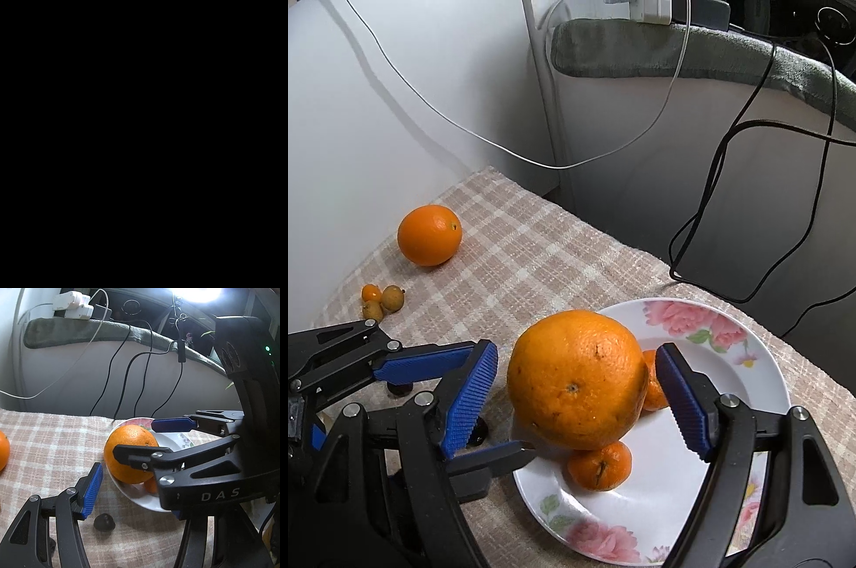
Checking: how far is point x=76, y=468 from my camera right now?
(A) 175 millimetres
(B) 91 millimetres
(A)
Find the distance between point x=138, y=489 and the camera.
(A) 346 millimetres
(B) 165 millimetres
(B)
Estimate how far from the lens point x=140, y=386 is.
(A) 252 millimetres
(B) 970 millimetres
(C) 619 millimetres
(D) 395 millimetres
(D)
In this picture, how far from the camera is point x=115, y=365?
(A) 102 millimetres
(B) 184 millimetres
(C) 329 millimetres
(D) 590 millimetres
(C)
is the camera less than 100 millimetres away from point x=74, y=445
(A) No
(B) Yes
(A)
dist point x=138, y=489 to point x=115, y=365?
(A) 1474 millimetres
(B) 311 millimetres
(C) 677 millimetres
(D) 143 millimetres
(B)
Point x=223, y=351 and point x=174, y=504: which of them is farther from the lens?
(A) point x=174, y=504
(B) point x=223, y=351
(B)
